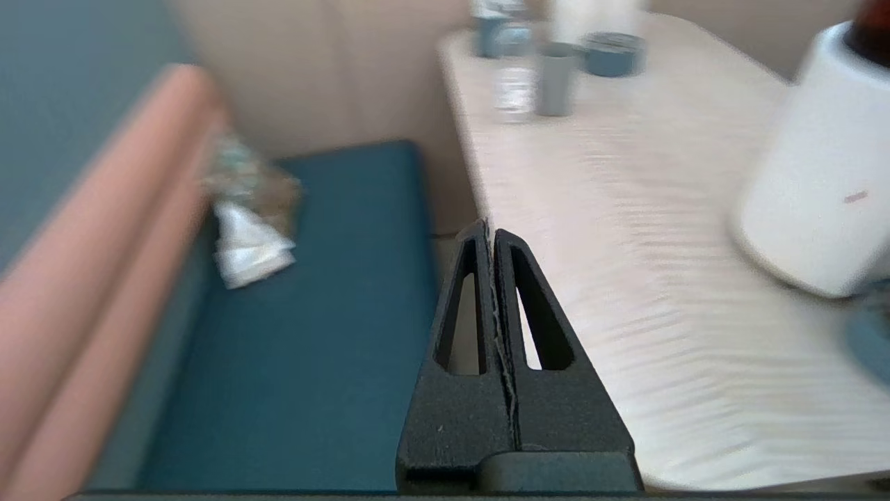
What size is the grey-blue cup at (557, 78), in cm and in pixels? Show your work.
True size ≈ 12.7 cm
Endpoints: (554, 116), (560, 43)
Size in the image = √((560 - 554)² + (116 - 43)²) = 73 px
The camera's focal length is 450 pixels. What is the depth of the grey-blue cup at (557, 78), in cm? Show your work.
Distance = focal length · true size / size in the image = 450 · 12.7 / 73 = 78.3 cm
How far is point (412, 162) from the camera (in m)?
1.34
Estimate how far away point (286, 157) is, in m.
1.41
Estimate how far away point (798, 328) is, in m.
0.48
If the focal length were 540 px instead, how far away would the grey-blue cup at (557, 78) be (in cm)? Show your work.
Distance = focal length · true size / size in the image = 540 · 12.7 / 73 = 93.9 cm
